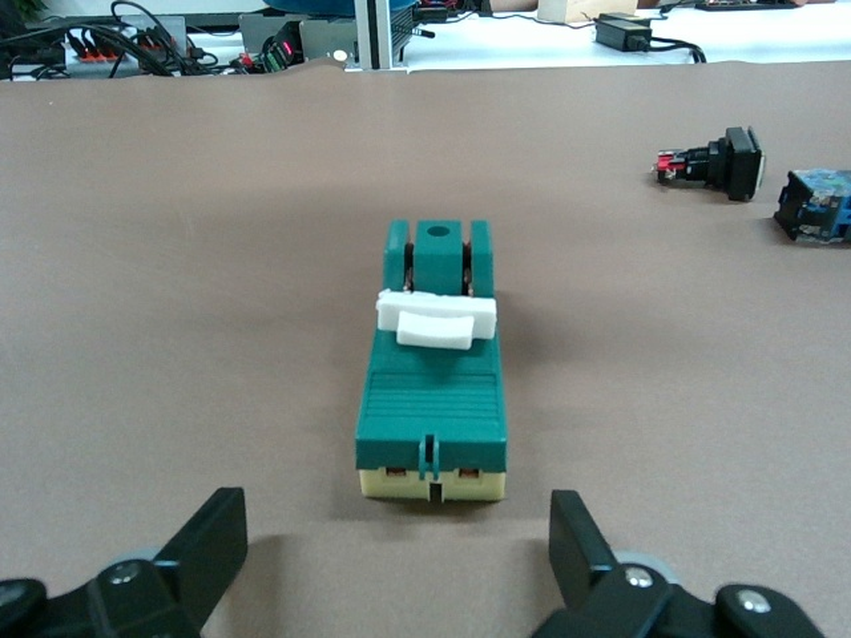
| measured depth of the load switch seen at [432, 384] | 0.161 meters. |
| longest extent of the white toggle seen at [438, 320] | 0.038 meters. |
| distance from camera to the white toggle seen at [438, 320] | 0.165 meters. |
